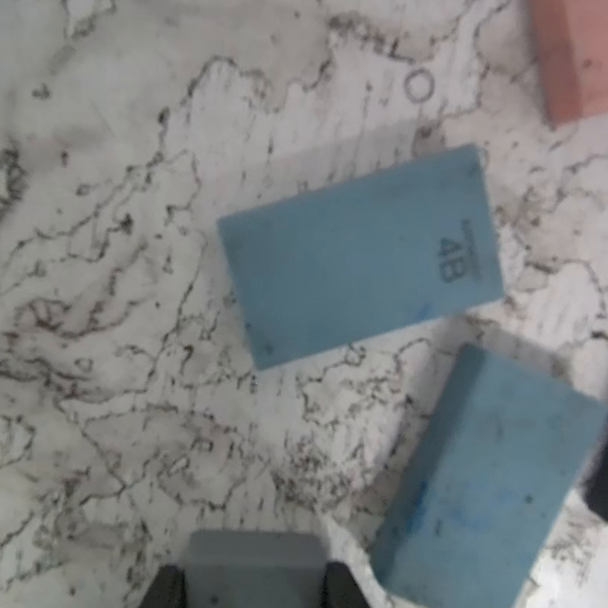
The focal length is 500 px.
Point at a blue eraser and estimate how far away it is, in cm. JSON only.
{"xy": [363, 259], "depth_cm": 8.0}
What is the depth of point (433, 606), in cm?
8.5
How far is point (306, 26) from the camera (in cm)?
7.7
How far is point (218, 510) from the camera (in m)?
0.09
